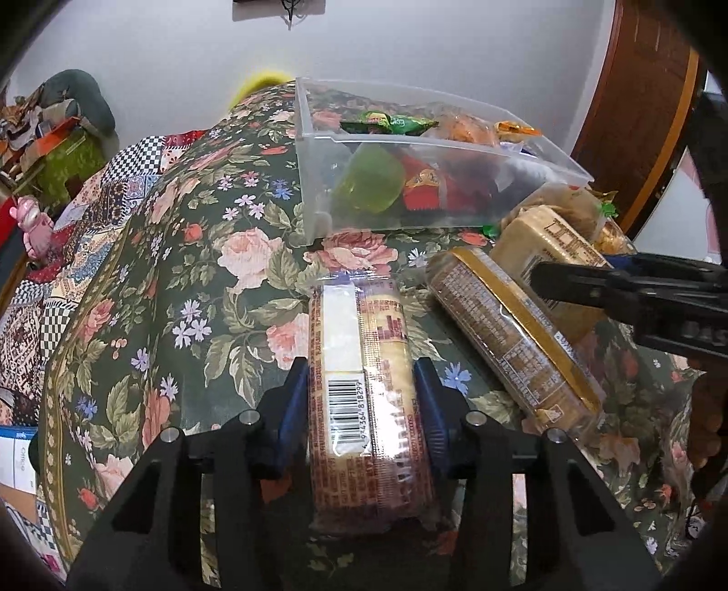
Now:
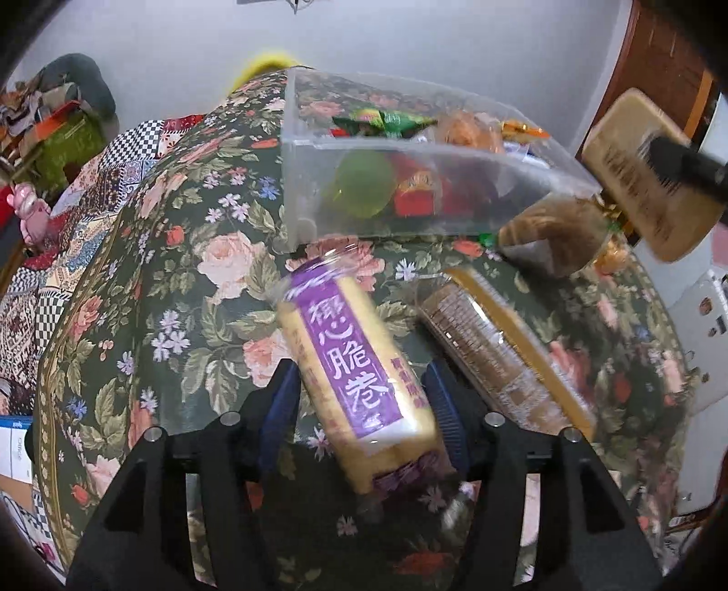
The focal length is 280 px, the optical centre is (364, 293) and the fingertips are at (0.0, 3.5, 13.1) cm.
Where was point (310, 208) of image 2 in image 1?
[326, 203]
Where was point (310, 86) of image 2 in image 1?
[311, 98]
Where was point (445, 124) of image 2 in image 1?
[445, 125]
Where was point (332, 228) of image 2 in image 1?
[346, 223]
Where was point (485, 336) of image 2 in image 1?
[486, 307]
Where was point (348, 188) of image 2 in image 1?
[360, 184]
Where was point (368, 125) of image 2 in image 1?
[376, 126]
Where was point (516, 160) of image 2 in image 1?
[513, 154]
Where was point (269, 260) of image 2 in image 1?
[287, 254]
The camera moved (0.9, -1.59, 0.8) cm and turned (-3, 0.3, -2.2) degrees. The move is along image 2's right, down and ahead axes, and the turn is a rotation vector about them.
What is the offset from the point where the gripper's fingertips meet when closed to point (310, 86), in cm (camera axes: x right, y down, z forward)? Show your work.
Match in image 1: (311, 98)
Lens distortion: too large to triangulate
Depth by eye: about 19.6 cm
Right of the camera: about -4.8 cm
Down from the camera: about -18.5 cm
From the fingertips = (right, down, depth) - fingertips = (-4.8, -18.5, 19.6) - (0.0, 3.5, 13.1) = (-4.8, -22.0, 6.5) cm
Between the fingers? no
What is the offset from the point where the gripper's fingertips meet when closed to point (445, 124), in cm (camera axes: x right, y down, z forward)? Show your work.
Match in image 1: (445, 125)
Lens distortion: too large to triangulate
Depth by eye: about 17.0 cm
Right of the camera: about 5.8 cm
Down from the camera: about -12.3 cm
From the fingertips = (right, down, depth) - fingertips = (5.8, -12.3, 17.0) - (0.0, 3.5, 13.1) = (5.8, -15.8, 3.9) cm
Between the fingers? no
